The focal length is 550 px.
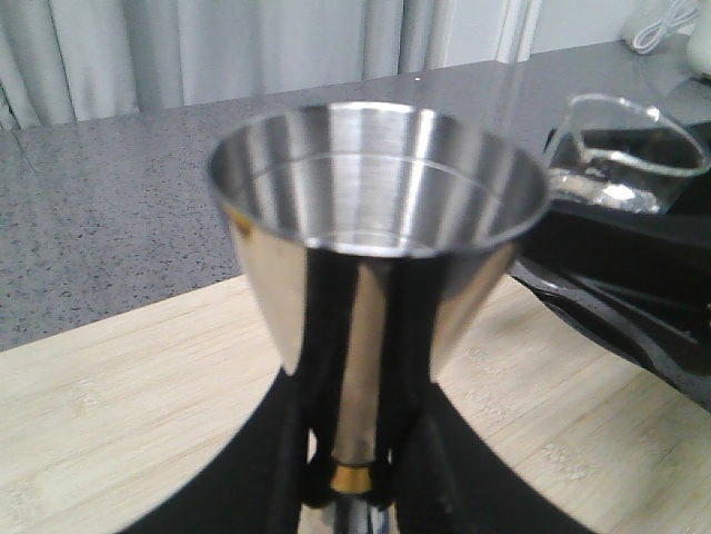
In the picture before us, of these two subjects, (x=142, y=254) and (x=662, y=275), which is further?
(x=142, y=254)

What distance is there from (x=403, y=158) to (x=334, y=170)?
13mm

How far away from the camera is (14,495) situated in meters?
0.20

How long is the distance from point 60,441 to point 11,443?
18 mm

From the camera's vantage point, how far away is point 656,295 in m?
0.17

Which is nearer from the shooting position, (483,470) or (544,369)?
(483,470)

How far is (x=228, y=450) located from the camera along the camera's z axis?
0.07 metres

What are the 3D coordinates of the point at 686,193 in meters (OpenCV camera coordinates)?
(0.110, -0.017, 0.184)

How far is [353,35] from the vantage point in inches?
26.70

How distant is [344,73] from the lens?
70.3cm

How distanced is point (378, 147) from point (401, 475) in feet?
0.19

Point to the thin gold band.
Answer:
(353, 478)

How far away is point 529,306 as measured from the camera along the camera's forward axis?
323 mm

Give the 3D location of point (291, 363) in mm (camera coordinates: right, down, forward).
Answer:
(-10, 18, 83)

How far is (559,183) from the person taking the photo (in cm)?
18.3

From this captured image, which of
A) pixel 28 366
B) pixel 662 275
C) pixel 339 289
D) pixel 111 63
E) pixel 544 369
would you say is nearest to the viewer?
pixel 339 289

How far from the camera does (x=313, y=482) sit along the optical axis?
7.2 cm

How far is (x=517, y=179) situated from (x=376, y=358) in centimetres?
3.9
